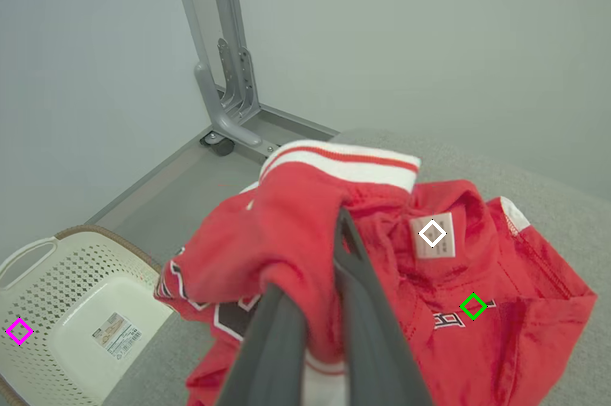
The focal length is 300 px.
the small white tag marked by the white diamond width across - 2.5 centimeters.
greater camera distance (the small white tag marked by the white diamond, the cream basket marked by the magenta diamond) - The cream basket.
